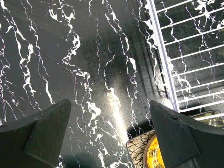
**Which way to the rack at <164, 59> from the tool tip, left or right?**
Right, I think.

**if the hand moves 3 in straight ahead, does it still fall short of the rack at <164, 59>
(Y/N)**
Y

